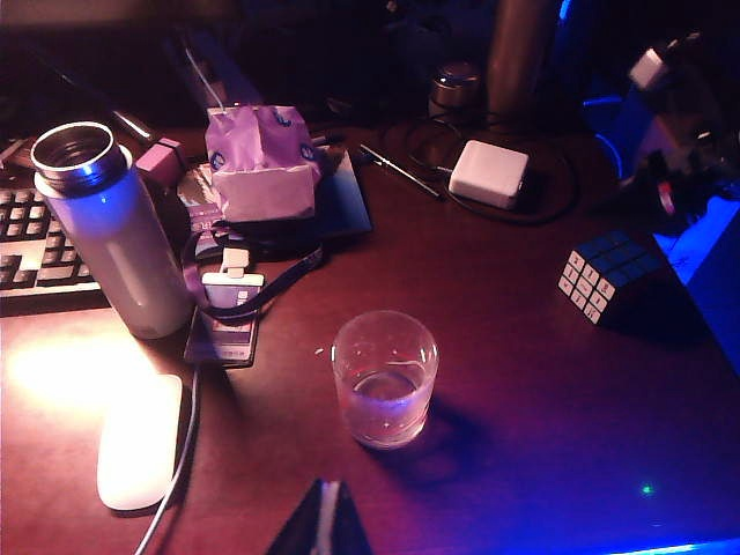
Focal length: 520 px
If the arm must approach the cup from the side without crossing over the tall bottle near (94, 191) in the image, should it come from the left or right?
(A) left
(B) right
(B)

Turn this picture upside down. Is the cup then on the left or right of the tall bottle near (94, 191)?
(A) right
(B) left
(B)

If you push the white mouse toward the centre of the photo, on which side of it are you, left or right?
(A) right
(B) left
(B)

Treating the picture as a map oriented with north at the top, which is further south: the tall bottle near (94, 191) or the white mouse?
(A) the tall bottle
(B) the white mouse
(B)

After applying np.flipud to the image, which would appear higher, the tall bottle near (94, 191) or the cup?
(A) the cup
(B) the tall bottle
(A)

